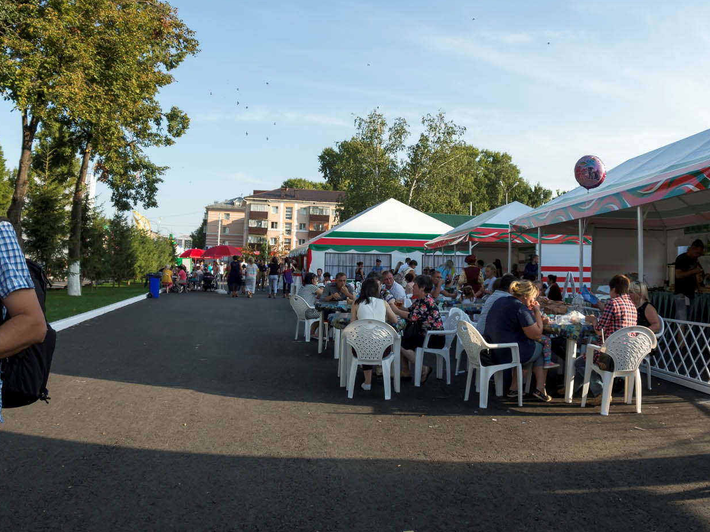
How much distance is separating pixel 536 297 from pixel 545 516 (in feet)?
14.0

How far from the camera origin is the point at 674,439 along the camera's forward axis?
6.37 meters

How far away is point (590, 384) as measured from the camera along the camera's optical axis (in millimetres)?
8711

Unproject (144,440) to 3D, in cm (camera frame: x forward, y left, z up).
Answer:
(581, 176, -145)

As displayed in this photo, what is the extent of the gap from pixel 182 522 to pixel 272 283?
101 feet

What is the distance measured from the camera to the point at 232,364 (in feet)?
33.3

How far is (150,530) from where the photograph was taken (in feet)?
12.8

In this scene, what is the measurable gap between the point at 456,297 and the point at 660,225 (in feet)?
17.5

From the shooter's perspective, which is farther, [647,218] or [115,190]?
[115,190]

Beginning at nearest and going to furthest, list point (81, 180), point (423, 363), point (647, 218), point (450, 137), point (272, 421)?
point (272, 421) → point (423, 363) → point (647, 218) → point (81, 180) → point (450, 137)

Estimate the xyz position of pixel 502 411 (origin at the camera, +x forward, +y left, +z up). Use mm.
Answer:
(7504, -1566, -1546)

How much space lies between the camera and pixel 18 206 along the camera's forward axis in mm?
18934

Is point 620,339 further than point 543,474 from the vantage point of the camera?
Yes

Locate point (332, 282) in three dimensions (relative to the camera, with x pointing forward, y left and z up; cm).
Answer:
(1320, 44, -30)

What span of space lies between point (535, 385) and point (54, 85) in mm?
12171

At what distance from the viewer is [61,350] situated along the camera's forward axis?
1081cm

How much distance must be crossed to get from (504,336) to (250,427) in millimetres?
3078

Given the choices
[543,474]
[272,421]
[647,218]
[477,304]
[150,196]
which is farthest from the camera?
[150,196]

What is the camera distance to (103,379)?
8.46 m

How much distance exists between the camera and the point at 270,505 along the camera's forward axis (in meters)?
4.37

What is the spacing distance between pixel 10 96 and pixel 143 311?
25.2 ft

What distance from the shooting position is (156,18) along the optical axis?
69.7 feet

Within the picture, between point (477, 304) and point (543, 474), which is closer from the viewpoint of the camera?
point (543, 474)
